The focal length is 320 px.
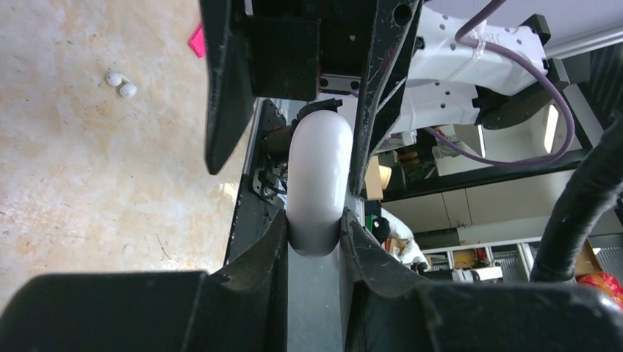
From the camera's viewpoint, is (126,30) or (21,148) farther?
(126,30)

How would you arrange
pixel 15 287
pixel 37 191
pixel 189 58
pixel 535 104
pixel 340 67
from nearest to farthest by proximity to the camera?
pixel 340 67
pixel 15 287
pixel 37 191
pixel 535 104
pixel 189 58

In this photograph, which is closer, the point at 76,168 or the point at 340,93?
the point at 340,93

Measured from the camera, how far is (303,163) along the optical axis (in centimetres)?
11.6

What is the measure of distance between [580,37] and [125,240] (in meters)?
0.93

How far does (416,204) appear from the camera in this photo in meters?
4.52

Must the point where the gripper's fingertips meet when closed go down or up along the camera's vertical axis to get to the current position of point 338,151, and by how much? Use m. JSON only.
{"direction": "up", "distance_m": 0.028}

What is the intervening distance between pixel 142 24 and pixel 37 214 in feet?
0.80

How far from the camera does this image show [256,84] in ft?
0.64

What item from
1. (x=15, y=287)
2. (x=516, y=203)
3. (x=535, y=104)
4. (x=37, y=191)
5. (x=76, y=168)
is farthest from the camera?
(x=516, y=203)

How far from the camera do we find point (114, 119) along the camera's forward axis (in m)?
0.31

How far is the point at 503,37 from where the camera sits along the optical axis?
13.35 inches

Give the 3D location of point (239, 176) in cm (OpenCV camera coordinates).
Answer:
(-11.7, 0.0, 48.5)

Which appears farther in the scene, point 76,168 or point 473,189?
point 473,189

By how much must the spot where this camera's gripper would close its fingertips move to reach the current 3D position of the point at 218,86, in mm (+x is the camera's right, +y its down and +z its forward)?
(-45, -61, -3)

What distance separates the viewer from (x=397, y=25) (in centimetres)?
14.0

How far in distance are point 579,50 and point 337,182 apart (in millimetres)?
864

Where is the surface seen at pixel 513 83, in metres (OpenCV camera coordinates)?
(0.229, -0.108, 0.367)

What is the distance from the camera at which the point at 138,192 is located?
1.054ft

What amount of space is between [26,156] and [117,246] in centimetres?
10.2

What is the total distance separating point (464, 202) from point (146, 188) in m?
4.68

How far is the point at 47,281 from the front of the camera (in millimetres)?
34

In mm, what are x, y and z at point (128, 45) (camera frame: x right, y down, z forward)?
(-207, -143, 346)

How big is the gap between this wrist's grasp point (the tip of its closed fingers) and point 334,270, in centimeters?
61.4

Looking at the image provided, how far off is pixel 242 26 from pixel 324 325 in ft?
1.96

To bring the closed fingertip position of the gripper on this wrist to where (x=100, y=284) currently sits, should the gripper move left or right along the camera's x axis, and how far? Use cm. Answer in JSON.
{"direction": "left", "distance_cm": 2.3}

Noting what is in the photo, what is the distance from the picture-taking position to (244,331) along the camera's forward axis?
5.4cm
